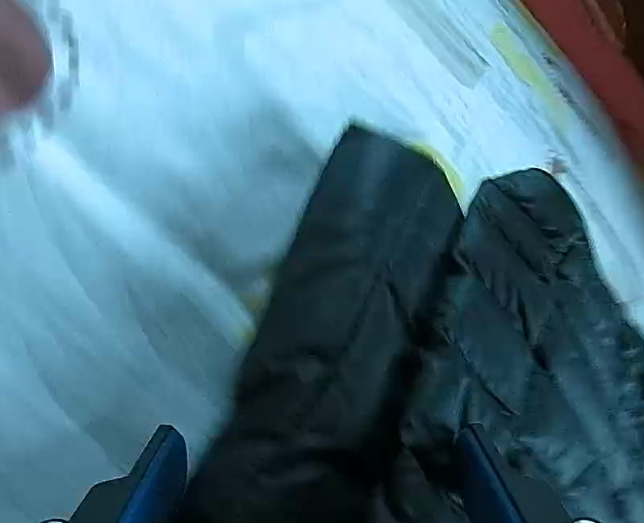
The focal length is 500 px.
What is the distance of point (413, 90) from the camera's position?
0.306 m

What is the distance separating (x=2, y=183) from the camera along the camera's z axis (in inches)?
4.31

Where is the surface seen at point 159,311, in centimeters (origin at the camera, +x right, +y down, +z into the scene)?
(-4.4, 1.3, 12.8)

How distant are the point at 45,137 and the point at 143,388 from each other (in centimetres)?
7.6

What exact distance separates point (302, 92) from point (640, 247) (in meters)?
0.753

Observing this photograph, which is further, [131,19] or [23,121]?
[131,19]

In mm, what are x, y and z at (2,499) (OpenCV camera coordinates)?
(-70, 49, 81)

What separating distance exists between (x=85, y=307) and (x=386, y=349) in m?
0.085

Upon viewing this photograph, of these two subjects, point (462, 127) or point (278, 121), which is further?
point (462, 127)

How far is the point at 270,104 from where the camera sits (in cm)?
19.5

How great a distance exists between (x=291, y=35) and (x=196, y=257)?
0.482ft

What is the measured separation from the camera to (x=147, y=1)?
0.174 meters

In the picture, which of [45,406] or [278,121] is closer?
[45,406]

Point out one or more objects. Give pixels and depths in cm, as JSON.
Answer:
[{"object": "black jacket sleeve", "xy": [347, 306], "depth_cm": 14.3}]

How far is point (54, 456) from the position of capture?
9.4 centimetres

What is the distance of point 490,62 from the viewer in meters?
0.498

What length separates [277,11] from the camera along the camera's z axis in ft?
0.773

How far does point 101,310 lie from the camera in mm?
117
